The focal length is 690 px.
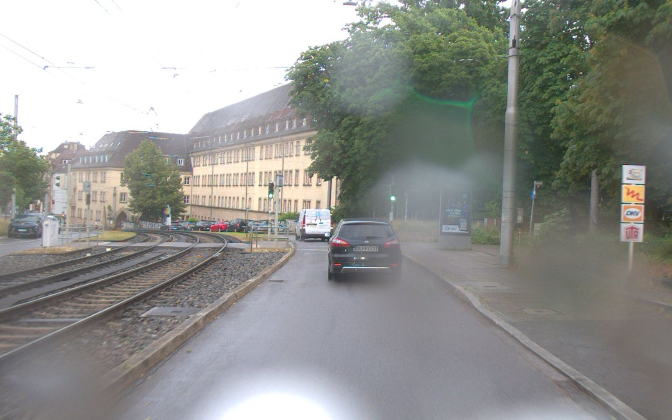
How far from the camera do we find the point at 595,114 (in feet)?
54.5

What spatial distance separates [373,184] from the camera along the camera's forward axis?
52.0 m

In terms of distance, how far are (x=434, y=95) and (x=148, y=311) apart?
42.4 metres

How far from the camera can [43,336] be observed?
26.1 feet

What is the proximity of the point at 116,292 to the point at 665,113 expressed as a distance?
11.6 meters

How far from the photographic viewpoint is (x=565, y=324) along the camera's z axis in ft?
30.9

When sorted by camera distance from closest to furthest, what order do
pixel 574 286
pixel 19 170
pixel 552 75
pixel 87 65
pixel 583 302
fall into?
1. pixel 583 302
2. pixel 574 286
3. pixel 87 65
4. pixel 552 75
5. pixel 19 170

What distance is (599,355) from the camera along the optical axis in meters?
7.43

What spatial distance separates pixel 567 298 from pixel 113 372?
856 cm

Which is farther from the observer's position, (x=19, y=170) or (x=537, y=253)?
(x=19, y=170)

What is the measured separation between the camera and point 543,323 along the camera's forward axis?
958 centimetres

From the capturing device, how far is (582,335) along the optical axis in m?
8.48

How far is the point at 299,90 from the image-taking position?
59.9 metres

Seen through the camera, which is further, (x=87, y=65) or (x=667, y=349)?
(x=87, y=65)

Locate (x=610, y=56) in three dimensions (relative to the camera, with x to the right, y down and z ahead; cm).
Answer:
(602, -321, 1497)

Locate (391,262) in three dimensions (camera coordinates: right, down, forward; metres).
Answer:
(1.27, 1.16, 15.91)

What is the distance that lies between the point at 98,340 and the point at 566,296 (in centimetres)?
823

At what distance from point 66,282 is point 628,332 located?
11664mm

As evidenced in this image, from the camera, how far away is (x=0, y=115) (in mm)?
53922

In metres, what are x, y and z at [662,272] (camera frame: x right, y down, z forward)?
(6.36, 1.16, 13.20)

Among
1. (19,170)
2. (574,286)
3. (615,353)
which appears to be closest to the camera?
(615,353)

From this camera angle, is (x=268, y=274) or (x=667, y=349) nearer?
(x=667, y=349)

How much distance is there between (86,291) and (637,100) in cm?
1191
